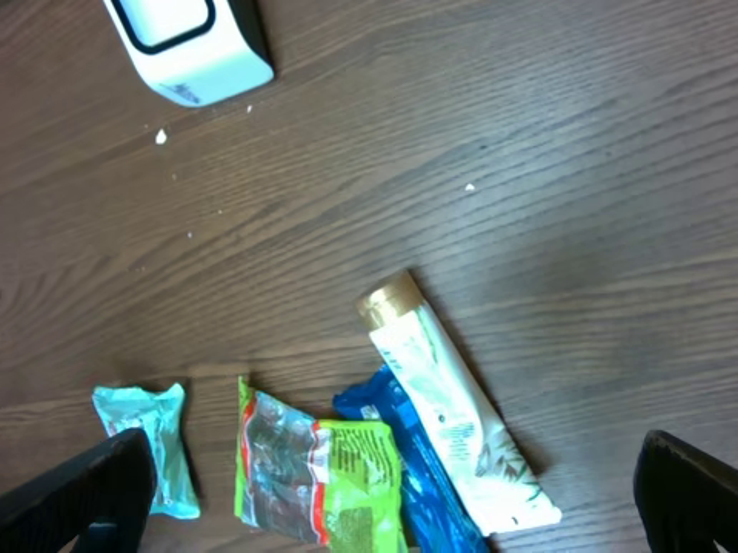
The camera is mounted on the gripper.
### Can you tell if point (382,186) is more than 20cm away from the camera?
Yes.

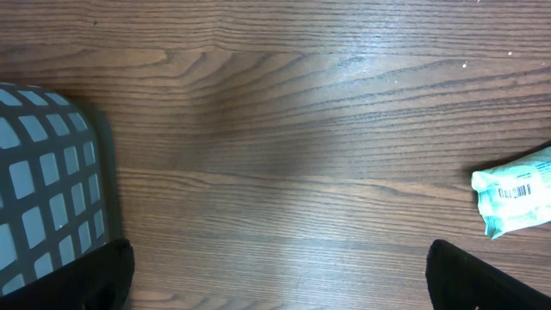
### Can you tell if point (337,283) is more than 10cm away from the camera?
Yes.

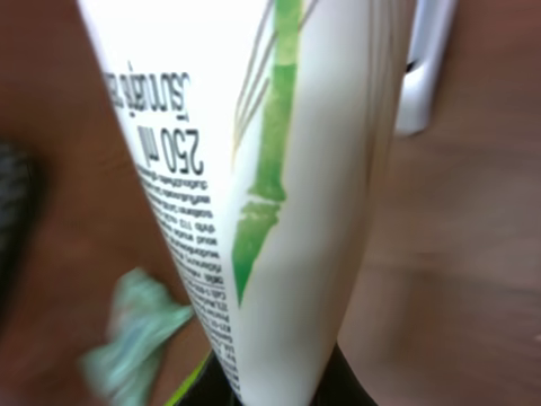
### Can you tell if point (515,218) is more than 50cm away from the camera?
No.

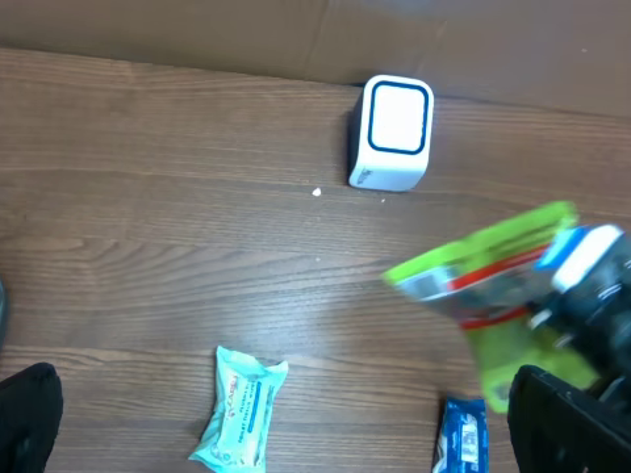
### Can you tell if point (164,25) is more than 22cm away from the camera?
Yes.

